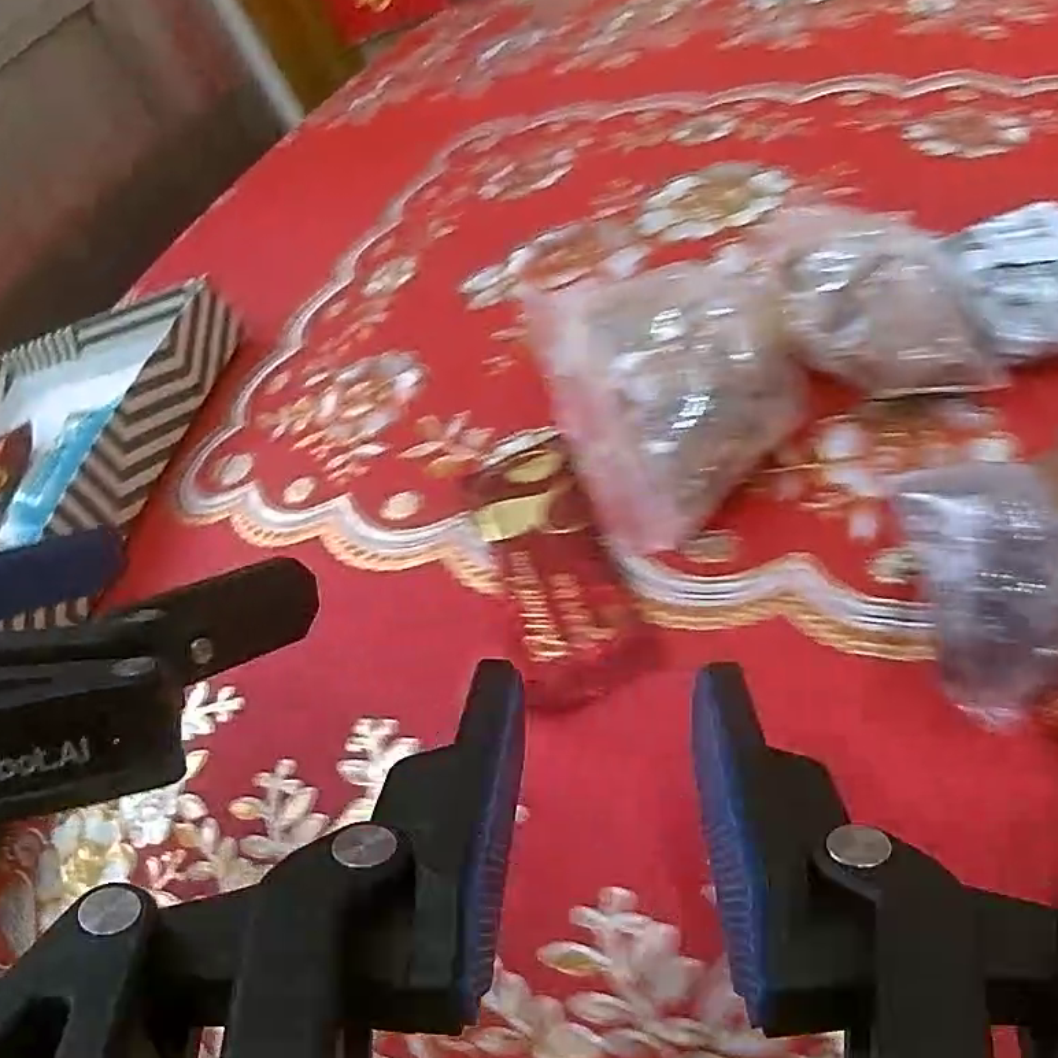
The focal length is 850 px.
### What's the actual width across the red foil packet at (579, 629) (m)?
0.03 meters

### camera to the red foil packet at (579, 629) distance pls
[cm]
20 centimeters

